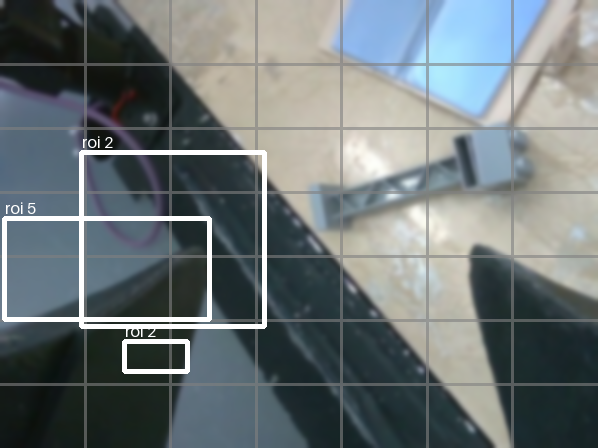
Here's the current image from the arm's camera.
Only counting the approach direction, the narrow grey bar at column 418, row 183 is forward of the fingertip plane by 10.7 centimetres.
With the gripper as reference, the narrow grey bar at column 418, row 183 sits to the right.
